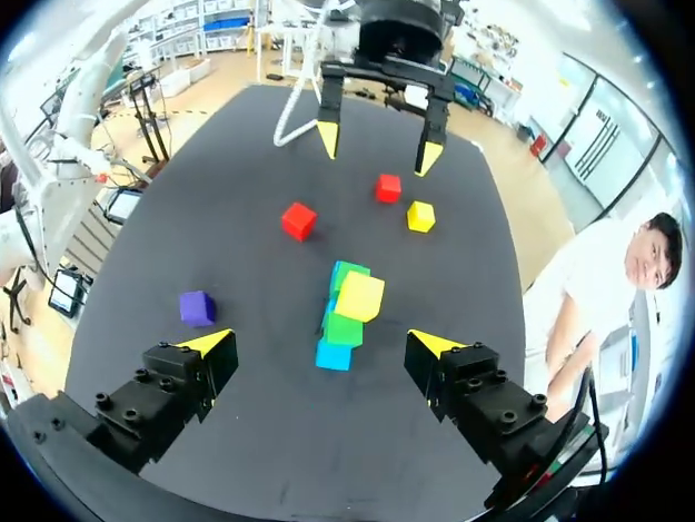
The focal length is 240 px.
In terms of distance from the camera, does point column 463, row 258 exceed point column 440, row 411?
yes
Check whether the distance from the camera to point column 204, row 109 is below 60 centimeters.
no
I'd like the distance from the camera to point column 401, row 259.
about 31.4 centimeters
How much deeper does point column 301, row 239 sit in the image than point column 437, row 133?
about 9.6 centimeters
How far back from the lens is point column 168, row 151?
about 124.5 centimeters
